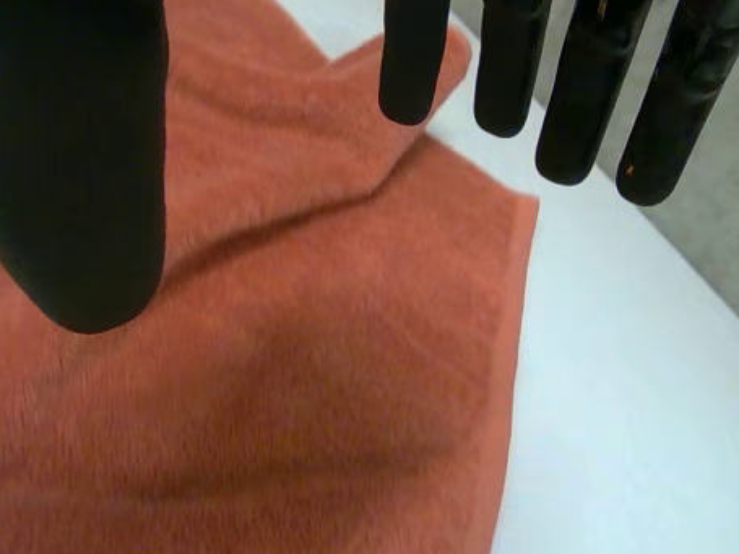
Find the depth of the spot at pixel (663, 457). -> 366 mm
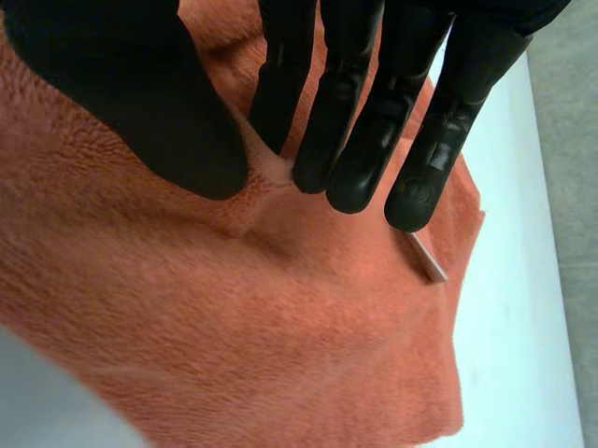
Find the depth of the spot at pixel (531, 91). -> 721 mm
